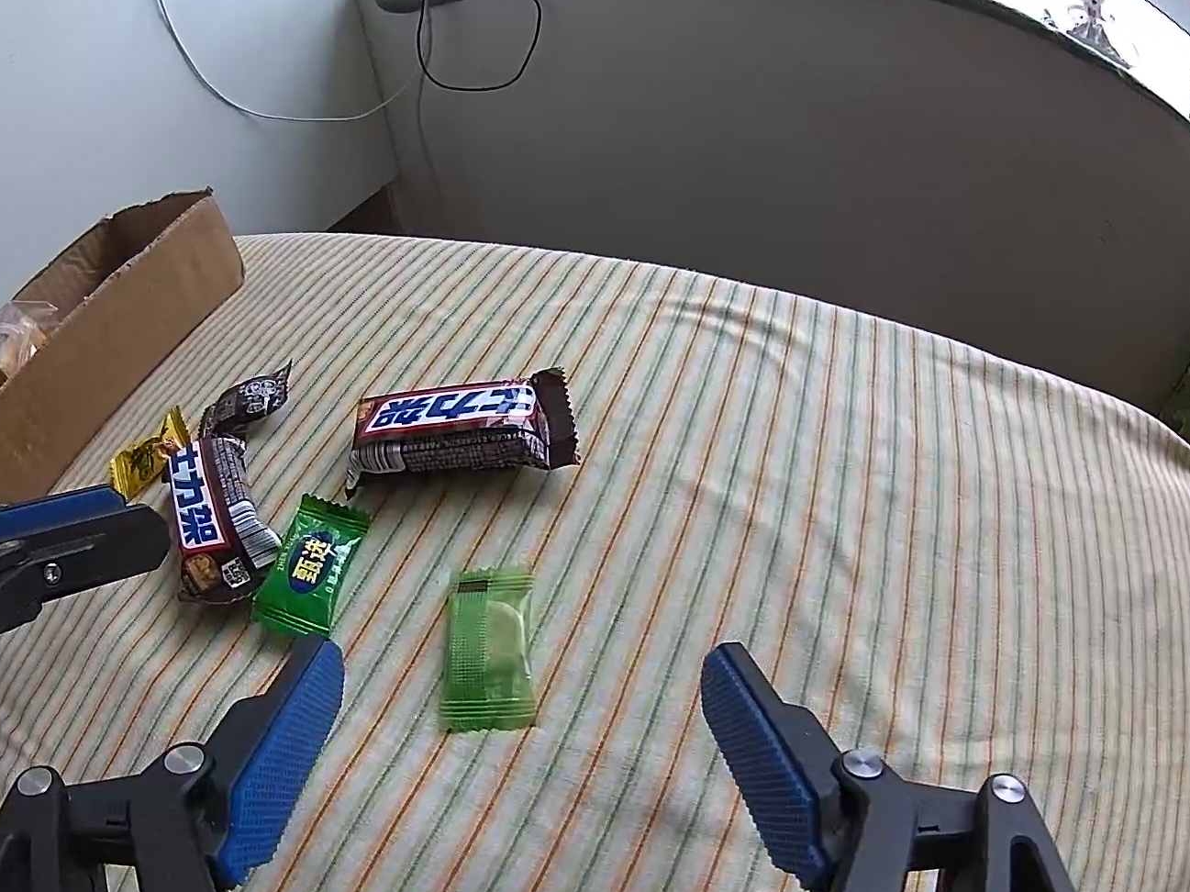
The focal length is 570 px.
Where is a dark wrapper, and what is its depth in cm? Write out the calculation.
Pixel: (475, 425)
Edge pixels: (351, 449), (571, 415)
Span in pixels = √((571 - 351)² + (449 - 415)²) = 223 px
Physical span ≈ 7.1 cm
Depth = focal length · physical span / span in pixels = 570 · 7.1 / 223 = 18.1 cm
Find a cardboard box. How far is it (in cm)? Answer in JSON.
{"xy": [139, 280], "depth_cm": 22.6}
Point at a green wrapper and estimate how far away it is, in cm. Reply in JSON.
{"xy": [296, 596], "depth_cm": 15.8}
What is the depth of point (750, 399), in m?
0.189
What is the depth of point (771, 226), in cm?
52.0
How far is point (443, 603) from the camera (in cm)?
16.0
